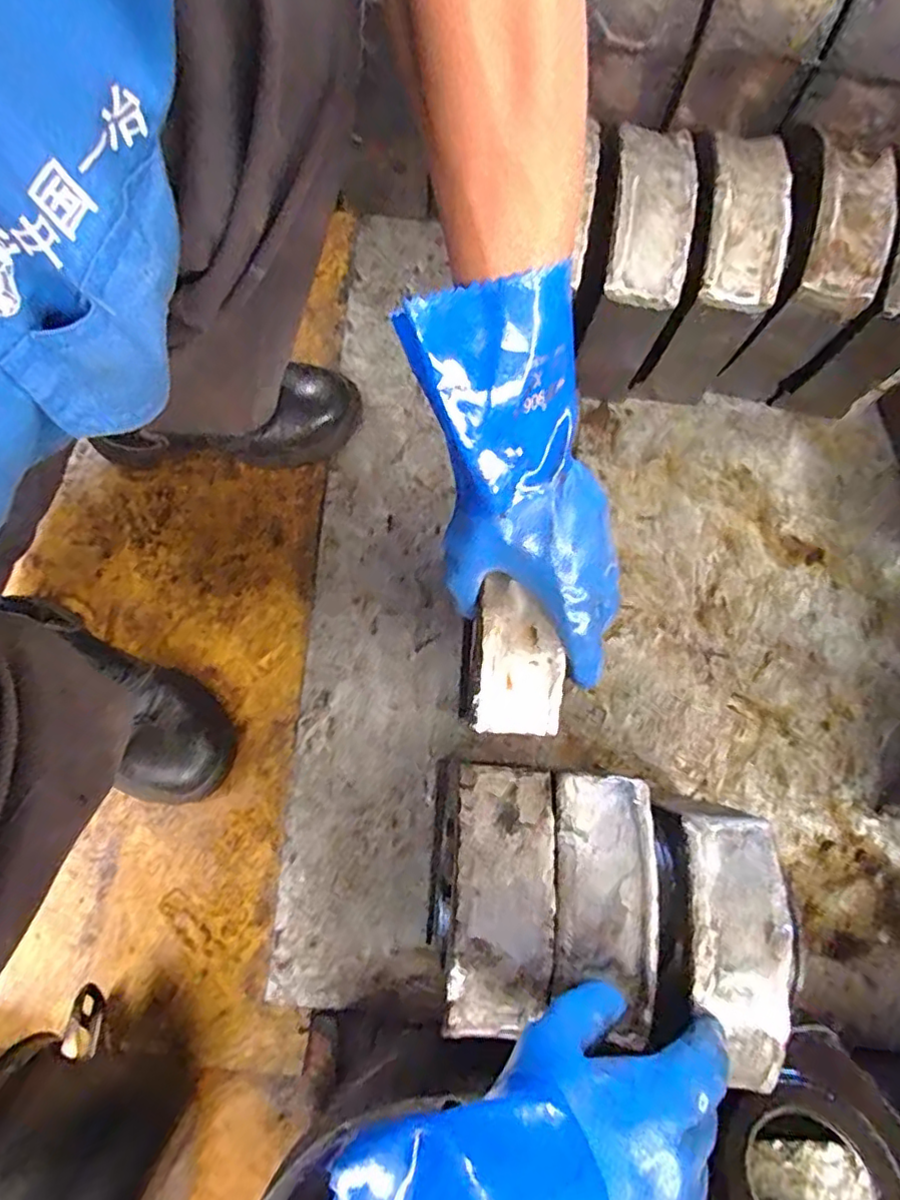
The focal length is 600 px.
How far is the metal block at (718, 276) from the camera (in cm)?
53.8
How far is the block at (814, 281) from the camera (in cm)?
54.4
